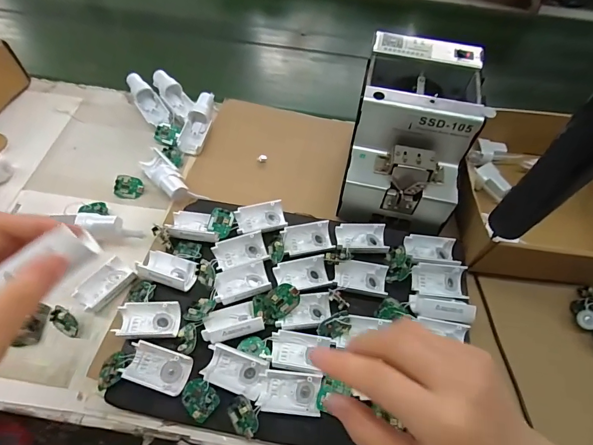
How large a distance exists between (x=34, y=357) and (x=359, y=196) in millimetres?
377

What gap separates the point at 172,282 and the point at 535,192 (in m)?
0.34

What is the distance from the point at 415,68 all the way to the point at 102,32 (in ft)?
3.85

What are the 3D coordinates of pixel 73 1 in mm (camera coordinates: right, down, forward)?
(-658, -653, 1081)

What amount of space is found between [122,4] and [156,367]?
1.18 m

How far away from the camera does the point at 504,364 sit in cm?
36.7

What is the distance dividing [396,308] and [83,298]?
0.33 m

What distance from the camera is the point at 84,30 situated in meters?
1.17

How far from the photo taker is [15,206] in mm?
464

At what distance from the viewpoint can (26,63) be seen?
3.863ft

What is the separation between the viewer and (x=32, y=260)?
0.644ft

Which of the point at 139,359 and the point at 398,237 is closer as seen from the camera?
the point at 139,359

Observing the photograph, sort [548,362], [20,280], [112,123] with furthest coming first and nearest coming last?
[112,123]
[548,362]
[20,280]

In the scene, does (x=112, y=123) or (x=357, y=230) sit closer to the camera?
(x=357, y=230)

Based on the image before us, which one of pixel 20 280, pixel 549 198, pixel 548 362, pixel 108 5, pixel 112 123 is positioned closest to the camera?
pixel 20 280

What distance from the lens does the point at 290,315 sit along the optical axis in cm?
37.6

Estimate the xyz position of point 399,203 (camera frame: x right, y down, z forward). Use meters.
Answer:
(0.116, -0.021, 0.403)

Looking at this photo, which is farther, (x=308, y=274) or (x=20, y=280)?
(x=308, y=274)

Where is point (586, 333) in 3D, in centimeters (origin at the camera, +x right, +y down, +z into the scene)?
(31.2, 11.9, 38.2)

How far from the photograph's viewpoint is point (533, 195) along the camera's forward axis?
28.6cm

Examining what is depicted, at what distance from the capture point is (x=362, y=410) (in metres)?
0.20

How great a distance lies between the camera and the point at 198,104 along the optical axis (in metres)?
0.52

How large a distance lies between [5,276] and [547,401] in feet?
1.42
